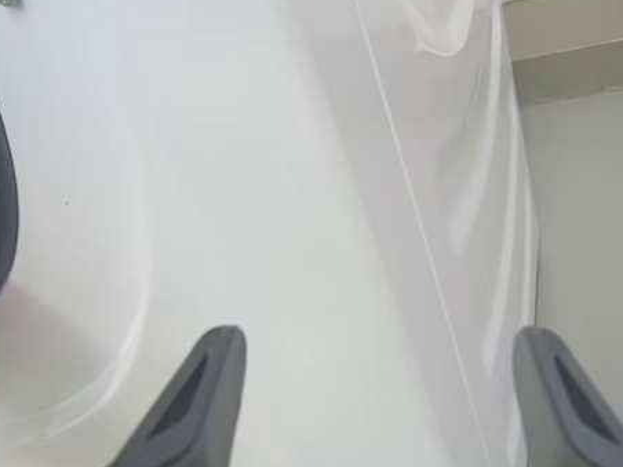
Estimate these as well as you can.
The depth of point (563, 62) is 0.853 m.
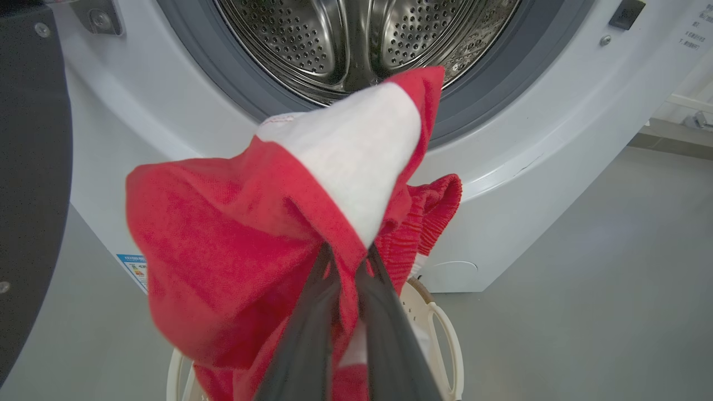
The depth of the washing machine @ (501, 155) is 0.286 m.
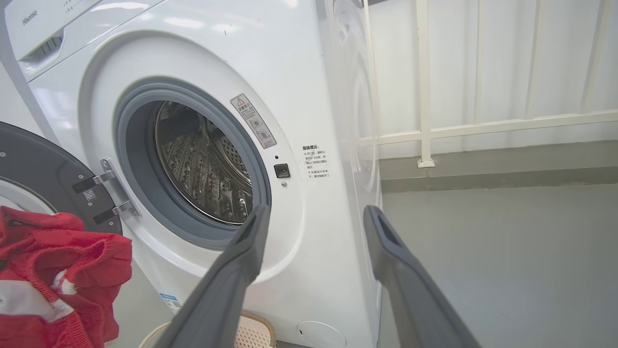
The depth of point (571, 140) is 0.907 m.
